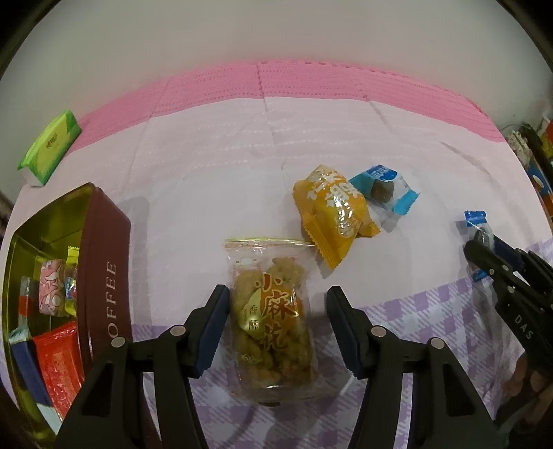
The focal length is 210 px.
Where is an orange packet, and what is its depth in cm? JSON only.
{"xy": [333, 209], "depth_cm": 11.4}
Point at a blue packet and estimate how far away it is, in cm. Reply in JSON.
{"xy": [381, 184], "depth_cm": 13.5}
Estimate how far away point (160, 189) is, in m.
0.159
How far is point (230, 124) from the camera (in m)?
0.195
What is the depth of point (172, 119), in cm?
20.7
